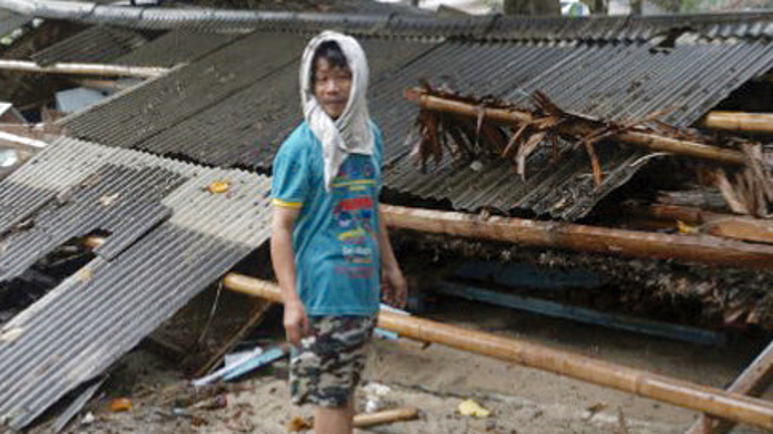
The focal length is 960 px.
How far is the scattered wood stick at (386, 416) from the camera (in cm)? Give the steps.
Opposite edges: (353, 422), (420, 412)
Real size: about 30.4 cm
Size in pixels = sqrt((420 - 353)^2 + (422 - 412)^2) = 68 px
Depth = focal length * real size / size in pixels = 960 * 30.4 / 68 = 429.2 cm
